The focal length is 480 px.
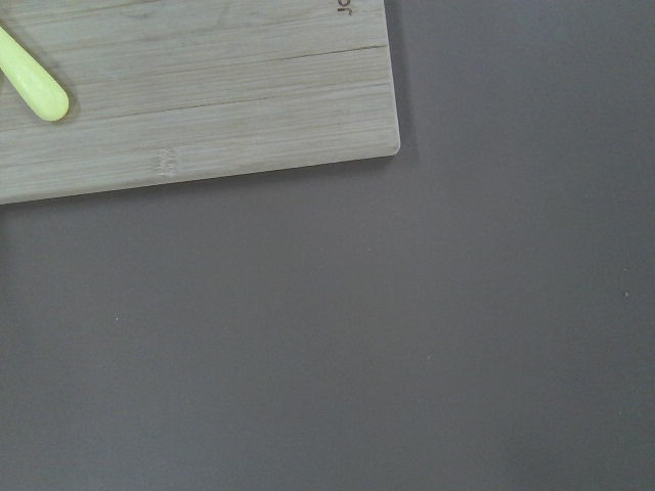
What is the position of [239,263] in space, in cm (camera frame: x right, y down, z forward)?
(-5.6, 1.0, 30.5)

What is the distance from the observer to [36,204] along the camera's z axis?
0.306 metres

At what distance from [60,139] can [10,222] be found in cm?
6.7

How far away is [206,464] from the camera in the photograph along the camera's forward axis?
308 millimetres

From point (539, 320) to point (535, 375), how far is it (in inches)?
1.41

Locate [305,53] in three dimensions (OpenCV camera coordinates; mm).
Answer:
(-14, -117, 287)

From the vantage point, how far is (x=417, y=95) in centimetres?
30.3

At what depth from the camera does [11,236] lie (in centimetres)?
30.6

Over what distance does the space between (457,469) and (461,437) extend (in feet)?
0.068

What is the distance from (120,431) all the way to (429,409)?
20.0 centimetres

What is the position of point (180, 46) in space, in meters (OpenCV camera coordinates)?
(-0.089, -0.122, 0.288)

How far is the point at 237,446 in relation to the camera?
1.009ft

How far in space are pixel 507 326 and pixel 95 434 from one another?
0.901ft

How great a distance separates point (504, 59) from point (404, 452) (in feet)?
0.851

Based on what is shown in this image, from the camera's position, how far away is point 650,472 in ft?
1.008

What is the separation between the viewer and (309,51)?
28.7 cm

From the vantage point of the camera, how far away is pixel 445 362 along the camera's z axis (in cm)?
30.6

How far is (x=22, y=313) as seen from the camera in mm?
307
